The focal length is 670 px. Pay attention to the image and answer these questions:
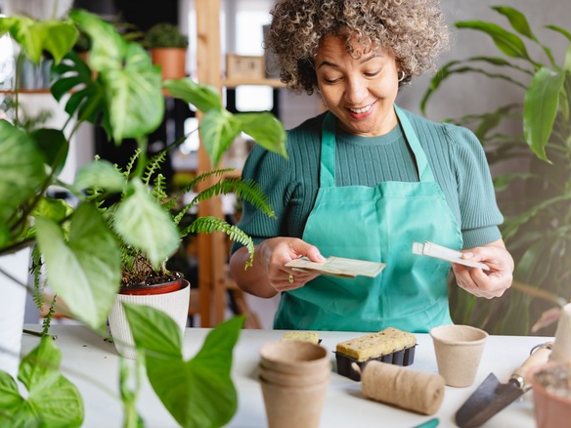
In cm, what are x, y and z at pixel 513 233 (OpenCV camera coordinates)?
(80, 7, 235)

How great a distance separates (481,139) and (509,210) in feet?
1.16

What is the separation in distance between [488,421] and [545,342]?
0.37m

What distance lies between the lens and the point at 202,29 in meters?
2.92

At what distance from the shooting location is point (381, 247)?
1.56 metres

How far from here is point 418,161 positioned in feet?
5.33

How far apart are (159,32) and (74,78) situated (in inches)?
85.3

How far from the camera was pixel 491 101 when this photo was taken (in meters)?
2.74

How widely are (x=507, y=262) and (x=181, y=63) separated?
2128 mm

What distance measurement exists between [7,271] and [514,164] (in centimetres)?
234

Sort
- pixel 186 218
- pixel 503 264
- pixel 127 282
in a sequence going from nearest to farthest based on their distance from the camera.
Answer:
1. pixel 127 282
2. pixel 503 264
3. pixel 186 218

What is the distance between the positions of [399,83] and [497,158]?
95cm

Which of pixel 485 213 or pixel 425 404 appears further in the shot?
pixel 485 213

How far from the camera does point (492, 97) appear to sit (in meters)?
2.73

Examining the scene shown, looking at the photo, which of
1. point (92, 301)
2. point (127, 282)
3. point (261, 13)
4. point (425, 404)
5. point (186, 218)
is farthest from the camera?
point (261, 13)

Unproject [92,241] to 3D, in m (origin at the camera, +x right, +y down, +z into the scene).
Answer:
(-0.19, 0.03, 0.67)

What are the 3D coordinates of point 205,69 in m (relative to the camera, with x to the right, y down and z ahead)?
(-0.35, -0.64, 2.95)

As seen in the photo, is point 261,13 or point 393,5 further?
point 261,13

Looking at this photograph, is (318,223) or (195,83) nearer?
(195,83)

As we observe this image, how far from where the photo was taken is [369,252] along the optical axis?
155cm

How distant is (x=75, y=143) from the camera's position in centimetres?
432

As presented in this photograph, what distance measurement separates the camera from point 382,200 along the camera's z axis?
5.16ft

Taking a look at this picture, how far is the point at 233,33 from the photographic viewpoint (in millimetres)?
5062
